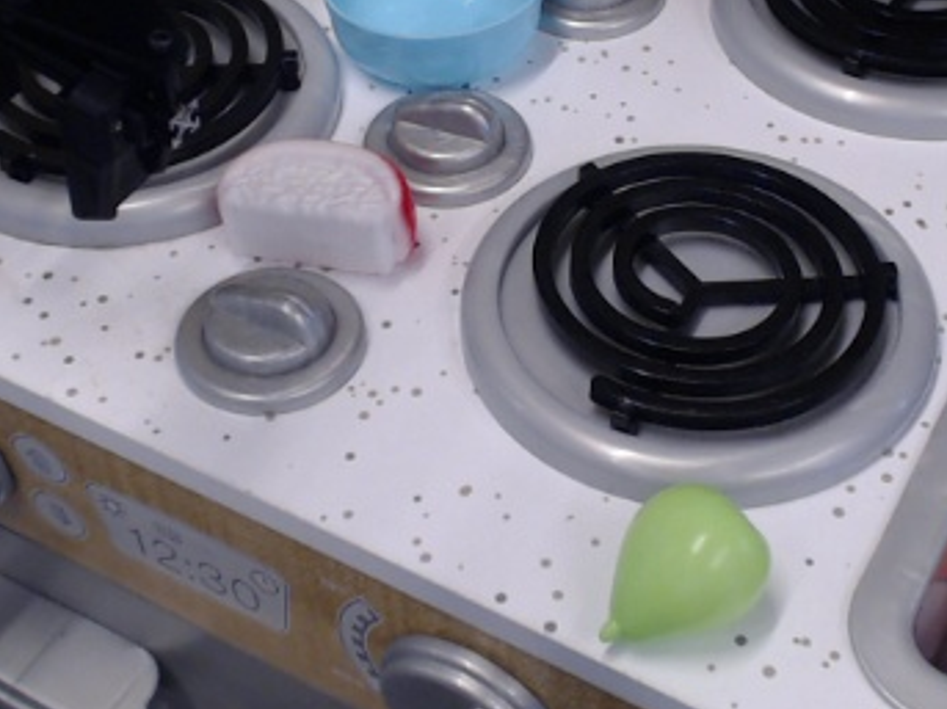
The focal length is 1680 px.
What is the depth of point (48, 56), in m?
0.399
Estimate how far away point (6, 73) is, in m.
0.450
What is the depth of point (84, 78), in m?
0.390
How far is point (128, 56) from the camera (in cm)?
37.6
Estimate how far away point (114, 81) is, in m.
0.389
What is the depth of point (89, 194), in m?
0.414
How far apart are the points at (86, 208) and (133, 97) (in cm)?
4.3
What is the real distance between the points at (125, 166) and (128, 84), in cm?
3.9
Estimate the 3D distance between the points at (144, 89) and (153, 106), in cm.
0.6
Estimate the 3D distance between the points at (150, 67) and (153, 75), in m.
0.007
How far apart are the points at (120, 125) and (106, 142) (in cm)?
0.5
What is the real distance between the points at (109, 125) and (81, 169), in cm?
2.2
